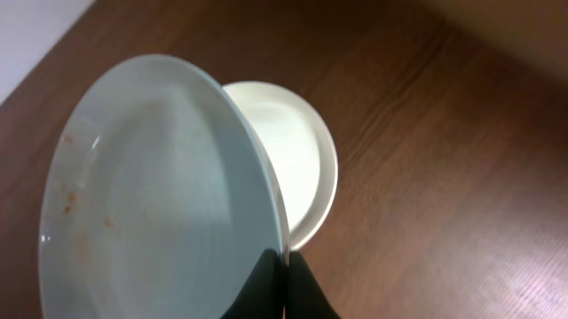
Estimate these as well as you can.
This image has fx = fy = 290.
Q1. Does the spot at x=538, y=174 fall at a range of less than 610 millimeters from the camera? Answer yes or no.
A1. yes

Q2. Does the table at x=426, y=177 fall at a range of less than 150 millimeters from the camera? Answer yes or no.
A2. no

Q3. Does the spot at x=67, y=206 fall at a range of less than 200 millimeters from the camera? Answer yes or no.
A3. yes

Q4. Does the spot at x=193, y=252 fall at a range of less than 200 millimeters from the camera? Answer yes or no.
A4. yes

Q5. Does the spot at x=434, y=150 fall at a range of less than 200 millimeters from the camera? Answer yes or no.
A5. no

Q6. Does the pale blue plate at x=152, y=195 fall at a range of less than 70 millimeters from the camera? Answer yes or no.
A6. no

